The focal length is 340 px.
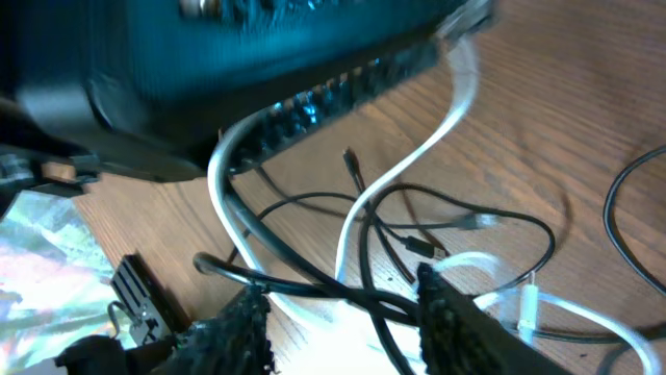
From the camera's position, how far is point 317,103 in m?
0.099

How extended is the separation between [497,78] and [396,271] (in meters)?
0.219

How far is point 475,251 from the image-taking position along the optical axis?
1.050 feet

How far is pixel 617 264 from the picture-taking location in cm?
26.7

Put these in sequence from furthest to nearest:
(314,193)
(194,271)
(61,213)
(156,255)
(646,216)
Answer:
(61,213), (156,255), (194,271), (314,193), (646,216)

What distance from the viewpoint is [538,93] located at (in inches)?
12.34

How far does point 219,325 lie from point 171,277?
20.64 inches

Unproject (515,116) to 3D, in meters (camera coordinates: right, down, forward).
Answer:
(0.178, -0.067, 0.321)

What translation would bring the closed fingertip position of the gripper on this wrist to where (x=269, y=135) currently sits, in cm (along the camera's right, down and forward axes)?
(-1.8, -5.0, 0.5)

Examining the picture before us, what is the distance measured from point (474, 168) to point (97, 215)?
27.39 inches

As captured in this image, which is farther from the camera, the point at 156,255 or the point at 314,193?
the point at 156,255

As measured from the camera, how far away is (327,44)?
0.205 feet

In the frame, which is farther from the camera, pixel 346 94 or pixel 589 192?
pixel 589 192

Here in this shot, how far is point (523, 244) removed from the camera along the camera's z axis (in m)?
0.301

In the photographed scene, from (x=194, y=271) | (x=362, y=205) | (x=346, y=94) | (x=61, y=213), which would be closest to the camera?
(x=346, y=94)

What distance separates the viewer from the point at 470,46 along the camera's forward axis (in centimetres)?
35.2

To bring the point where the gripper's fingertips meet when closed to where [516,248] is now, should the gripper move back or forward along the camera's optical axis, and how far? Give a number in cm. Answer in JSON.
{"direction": "forward", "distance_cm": 20.9}

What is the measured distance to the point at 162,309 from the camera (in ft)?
1.645

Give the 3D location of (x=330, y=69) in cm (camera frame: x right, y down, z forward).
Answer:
(0.0, -2.3, 6.7)

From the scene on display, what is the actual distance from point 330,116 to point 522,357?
0.242 ft

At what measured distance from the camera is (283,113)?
0.098m

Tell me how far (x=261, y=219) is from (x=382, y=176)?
7.02 inches

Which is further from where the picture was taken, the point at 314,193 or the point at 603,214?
the point at 314,193

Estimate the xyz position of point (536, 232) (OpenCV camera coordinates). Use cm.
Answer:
(18.3, 4.2, 29.7)

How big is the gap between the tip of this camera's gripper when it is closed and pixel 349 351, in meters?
0.309

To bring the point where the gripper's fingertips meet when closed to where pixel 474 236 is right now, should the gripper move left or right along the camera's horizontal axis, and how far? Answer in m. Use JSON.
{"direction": "right", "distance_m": 0.138}
